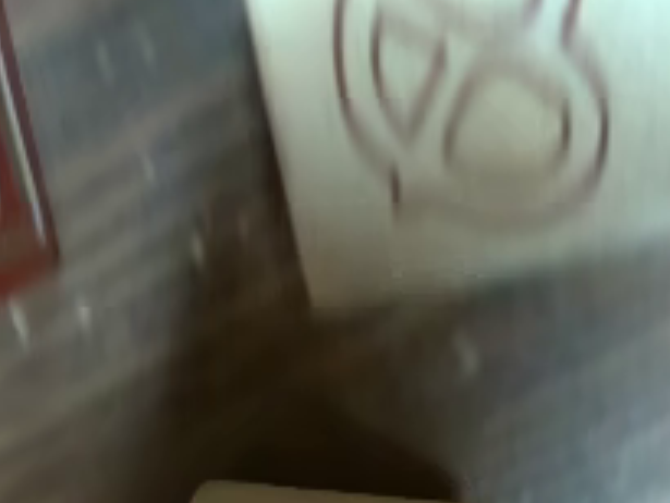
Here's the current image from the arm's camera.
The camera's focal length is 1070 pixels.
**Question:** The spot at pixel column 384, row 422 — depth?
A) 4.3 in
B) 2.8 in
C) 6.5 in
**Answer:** A

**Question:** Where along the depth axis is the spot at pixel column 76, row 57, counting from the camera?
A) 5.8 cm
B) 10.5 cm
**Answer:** B

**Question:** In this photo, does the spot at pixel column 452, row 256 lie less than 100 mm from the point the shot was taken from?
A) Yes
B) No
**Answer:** A

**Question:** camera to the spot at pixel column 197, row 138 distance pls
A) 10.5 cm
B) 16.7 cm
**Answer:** A

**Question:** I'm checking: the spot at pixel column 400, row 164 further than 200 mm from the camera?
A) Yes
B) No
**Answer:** B

